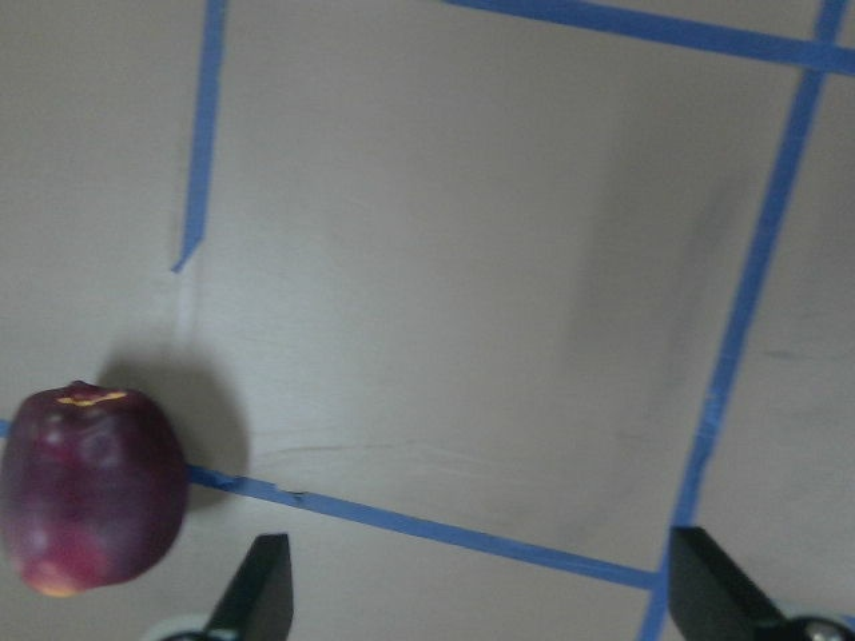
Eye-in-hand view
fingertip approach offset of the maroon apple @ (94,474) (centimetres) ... 11
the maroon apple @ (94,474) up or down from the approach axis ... down
